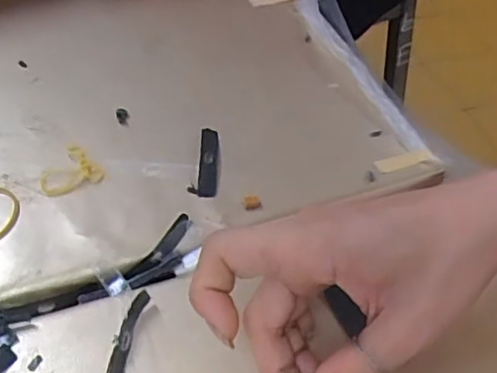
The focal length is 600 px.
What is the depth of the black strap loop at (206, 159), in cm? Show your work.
Edge pixels: (216, 130), (200, 198)
Actual size ≈ 4.0 cm
Size in pixels = √((216 − 200)² + (198 − 130)²) = 70 px
Distance = focal length × actual size / size in pixels = 600 × 4.0 / 70 = 34.3 cm
